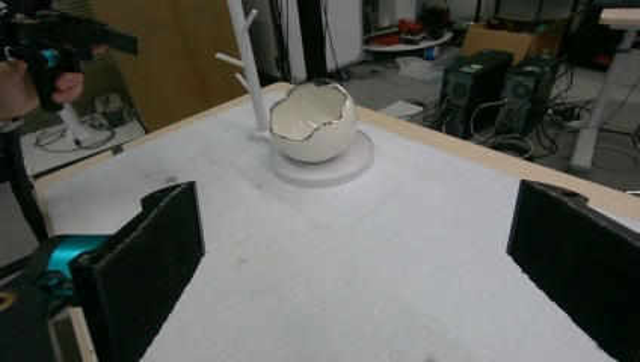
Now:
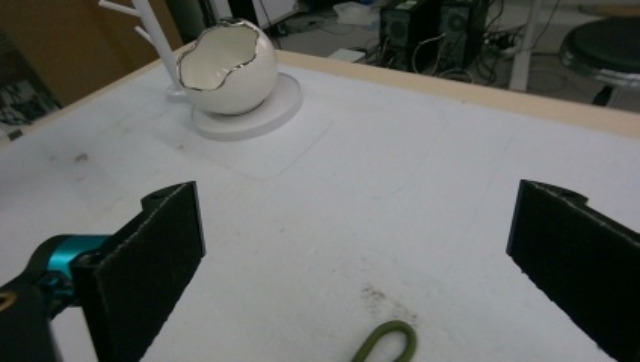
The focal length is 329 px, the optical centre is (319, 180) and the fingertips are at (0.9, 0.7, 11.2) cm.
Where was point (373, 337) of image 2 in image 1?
out of view
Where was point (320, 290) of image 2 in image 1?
[383, 351]
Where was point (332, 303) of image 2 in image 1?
out of view
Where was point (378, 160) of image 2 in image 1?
[444, 230]
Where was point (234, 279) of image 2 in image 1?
[302, 324]
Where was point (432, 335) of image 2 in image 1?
out of view
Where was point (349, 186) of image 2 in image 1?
[415, 251]
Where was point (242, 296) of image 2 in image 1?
[308, 341]
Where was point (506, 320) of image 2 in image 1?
out of view
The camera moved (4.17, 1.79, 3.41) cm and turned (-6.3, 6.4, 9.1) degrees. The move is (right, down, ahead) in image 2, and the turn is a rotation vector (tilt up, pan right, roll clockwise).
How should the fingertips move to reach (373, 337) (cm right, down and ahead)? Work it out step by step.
Match in image 1: out of view, so can't triangulate
Depth ≈ 22.9 cm
Right of the camera = (x − centre x) × depth ÷ focal length = (373 − 319) × 22.9 ÷ 329 = 3.8 cm
Down from the camera = (y − centre y) × depth ÷ focal length = (337 − 180) × 22.9 ÷ 329 = 10.9 cm
Offset = (right, down, depth) − fingertips = (3.8, 10.9, 22.9) − (0.9, 0.7, 11.2) = (2.9, 10.2, 11.7) cm
Between the fingers? no
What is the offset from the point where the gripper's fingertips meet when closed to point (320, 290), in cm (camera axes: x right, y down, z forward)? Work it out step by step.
Match in image 1: (383, 351)
Lens distortion: small
With the camera's turn undone = (383, 351) rotated by (6.3, -6.4, -9.1) degrees = (365, 296)
Parallax in x = 365 − 320 = 45 px
Pixels from centre = 365 − 319 = 46 px
Depth = (focal length × move right − pixels from centre × move ahead) ÷ parallax = (329 × 4.17 − 46 × 3.41) ÷ 45 = (1371.93 − 156.86) ÷ 45 = 1215.07 ÷ 45 = 27.0 cm
Right of the camera = (x − centre x) × depth ÷ focal length = (320 − 319) × 27.0 ÷ 329 = 0.1 cm
Down from the camera = (y − centre y) × depth ÷ focal length = (290 − 180) × 27.0 ÷ 329 = 9.0 cm
Offset = (right, down, depth) − fingertips = (0.1, 9.0, 27.0) − (0.9, 0.7, 11.2) = (-0.8, 8.3, 15.8) cm
Between the fingers? no
